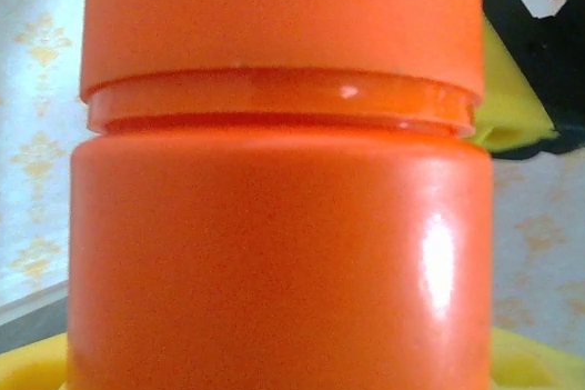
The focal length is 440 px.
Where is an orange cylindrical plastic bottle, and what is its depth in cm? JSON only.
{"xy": [282, 192], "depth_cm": 4.6}
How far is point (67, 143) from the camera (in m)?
0.502
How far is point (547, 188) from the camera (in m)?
0.552
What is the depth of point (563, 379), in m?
0.062
